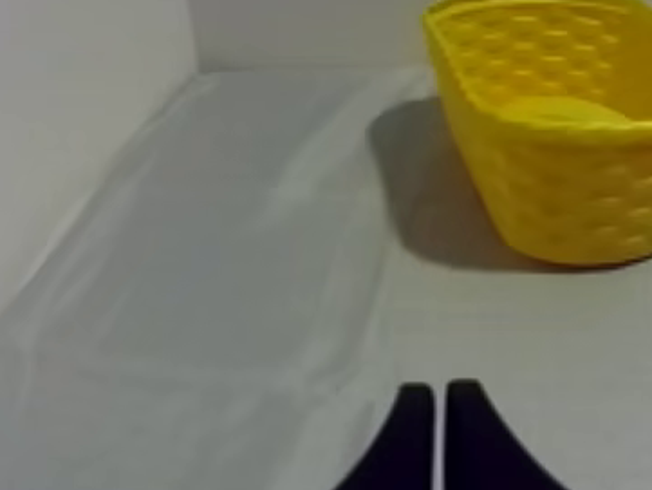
the spot at (302, 290) camera depth (centimeters):
44
camera range to the spot at (371, 158) (centimeters):
55
depth reading for the spot at (253, 237) (centimeters):
49
distance camera to the spot at (94, 414) (centimeters):
38
